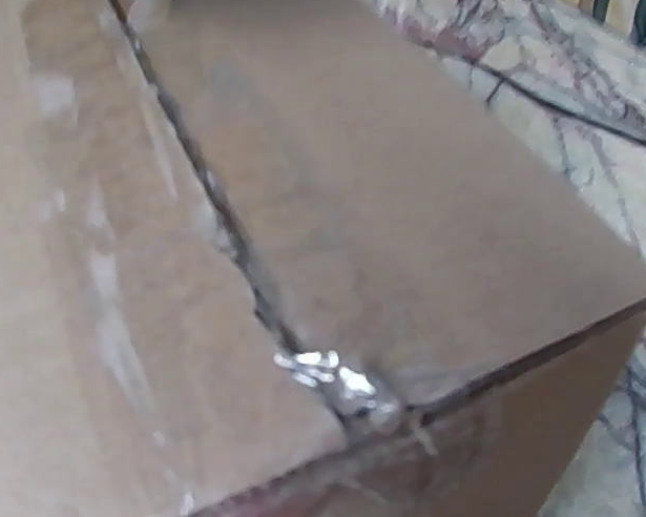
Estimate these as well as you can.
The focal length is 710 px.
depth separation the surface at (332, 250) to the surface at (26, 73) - 0.043 meters
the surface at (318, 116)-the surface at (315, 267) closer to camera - the surface at (315, 267)
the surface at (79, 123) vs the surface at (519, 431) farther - the surface at (79, 123)
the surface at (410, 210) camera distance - 0.125 meters
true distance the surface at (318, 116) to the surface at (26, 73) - 0.079 meters
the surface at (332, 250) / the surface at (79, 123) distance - 0.068 meters
